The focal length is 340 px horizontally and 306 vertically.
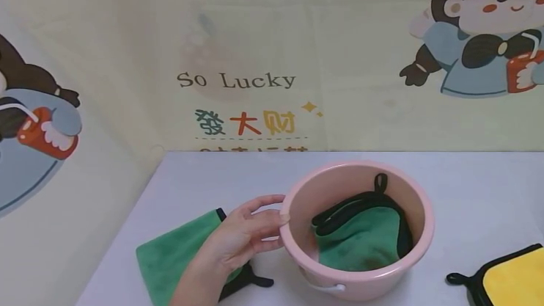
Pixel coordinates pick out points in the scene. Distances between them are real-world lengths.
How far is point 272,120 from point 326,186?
0.820ft

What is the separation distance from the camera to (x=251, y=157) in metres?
0.760

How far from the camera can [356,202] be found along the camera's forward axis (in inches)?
20.12

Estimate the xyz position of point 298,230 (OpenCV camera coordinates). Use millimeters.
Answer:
(40, 127, 497)

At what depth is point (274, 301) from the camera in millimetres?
509

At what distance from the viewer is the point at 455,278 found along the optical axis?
0.458 meters

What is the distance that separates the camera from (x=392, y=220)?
46.7cm

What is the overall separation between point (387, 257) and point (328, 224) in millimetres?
106

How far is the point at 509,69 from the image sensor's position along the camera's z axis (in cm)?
49.4

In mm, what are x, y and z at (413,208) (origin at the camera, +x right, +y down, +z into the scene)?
(189, 83, 426)

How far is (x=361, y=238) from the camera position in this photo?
1.611 ft

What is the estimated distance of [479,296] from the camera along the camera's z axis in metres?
0.422

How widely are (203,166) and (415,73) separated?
0.479 m

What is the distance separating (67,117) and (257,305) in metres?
0.430

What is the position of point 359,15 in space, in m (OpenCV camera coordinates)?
(0.129, -0.228, 0.492)

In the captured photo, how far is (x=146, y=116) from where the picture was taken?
0.710 m

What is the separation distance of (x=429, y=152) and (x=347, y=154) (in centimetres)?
17.8
